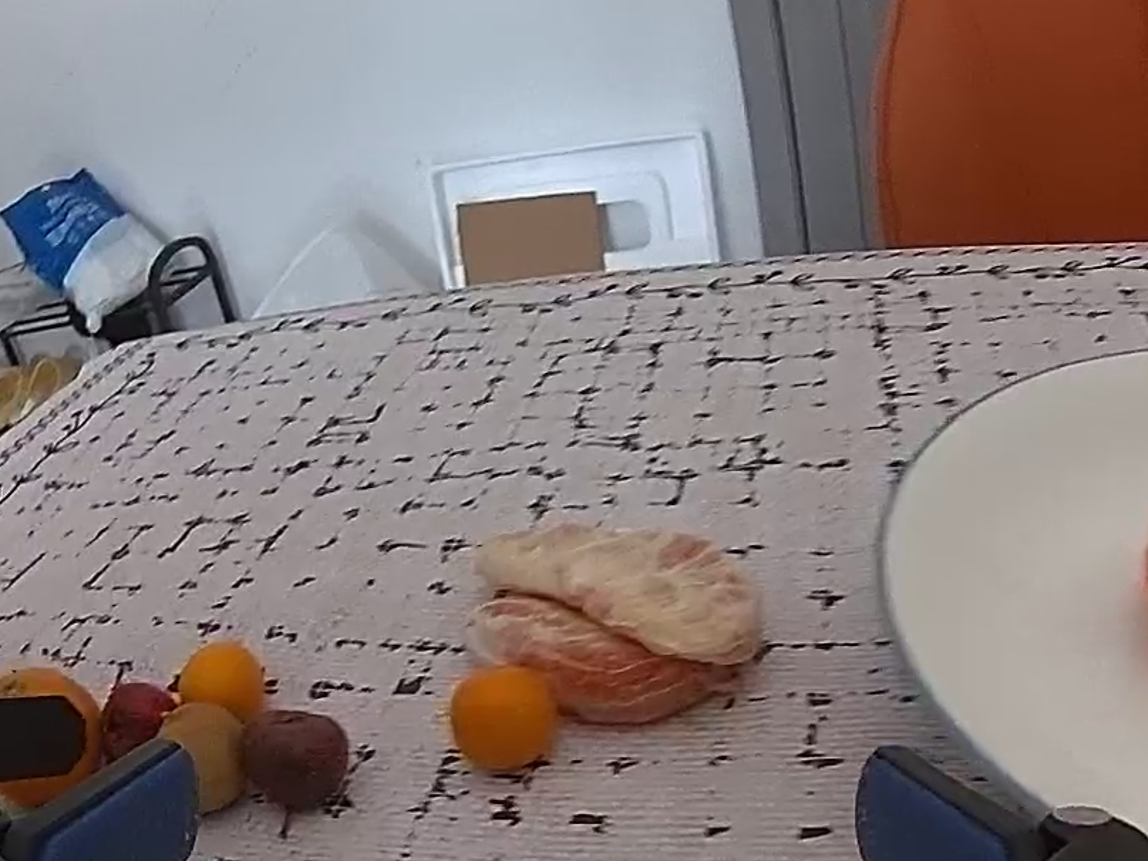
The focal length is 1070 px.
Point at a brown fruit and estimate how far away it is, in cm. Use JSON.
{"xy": [292, 754], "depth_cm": 23.9}
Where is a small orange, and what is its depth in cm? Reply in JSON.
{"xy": [505, 710], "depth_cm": 23.8}
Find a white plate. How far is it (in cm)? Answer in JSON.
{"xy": [1059, 665], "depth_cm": 22.2}
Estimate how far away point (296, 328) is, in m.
0.551
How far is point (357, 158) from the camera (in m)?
1.783
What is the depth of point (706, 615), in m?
0.237
